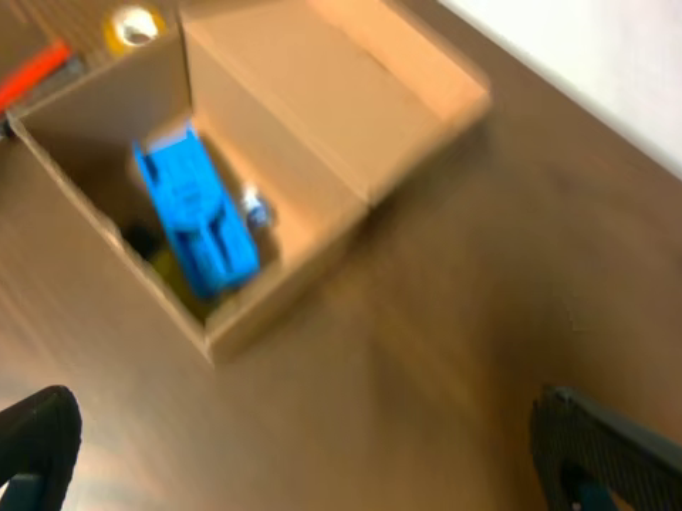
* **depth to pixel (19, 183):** 351 mm.
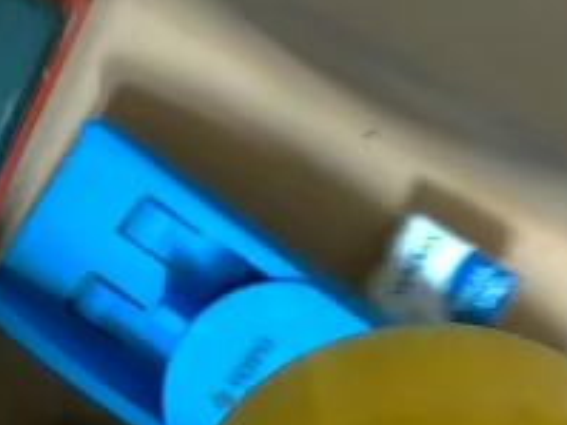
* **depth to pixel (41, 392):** 229 mm.
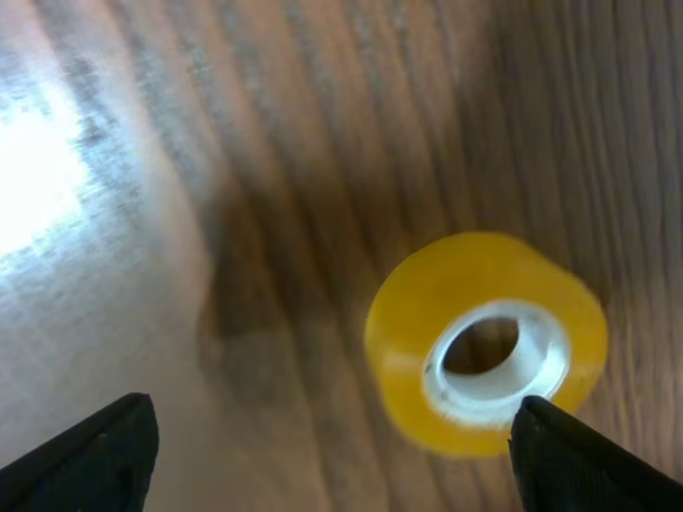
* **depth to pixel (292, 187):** 103 mm.
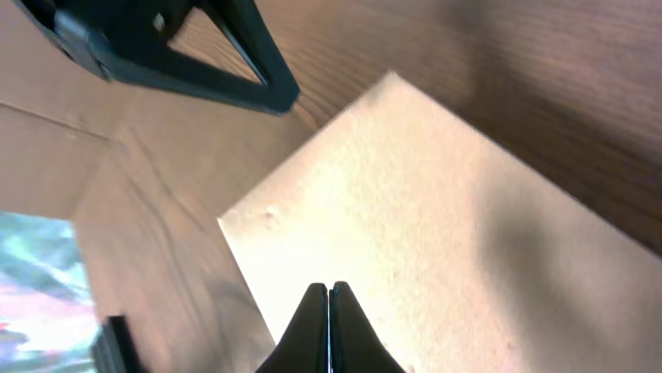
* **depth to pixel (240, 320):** 350 mm.
